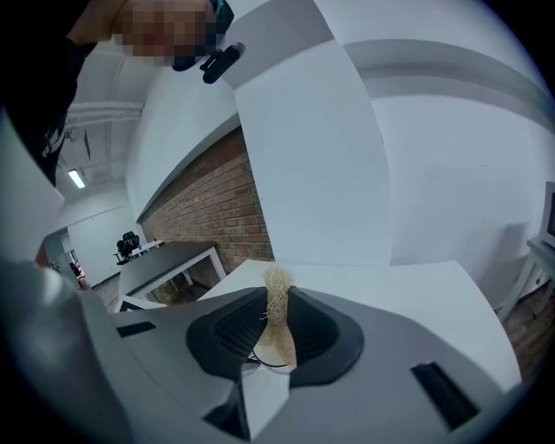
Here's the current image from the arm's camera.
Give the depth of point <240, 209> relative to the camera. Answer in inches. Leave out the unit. 30
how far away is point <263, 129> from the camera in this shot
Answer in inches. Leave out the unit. 14
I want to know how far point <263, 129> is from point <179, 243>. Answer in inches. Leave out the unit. 58
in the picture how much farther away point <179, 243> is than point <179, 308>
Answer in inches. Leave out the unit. 46
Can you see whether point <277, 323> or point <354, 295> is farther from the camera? point <354, 295>
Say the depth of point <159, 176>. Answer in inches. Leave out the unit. 35
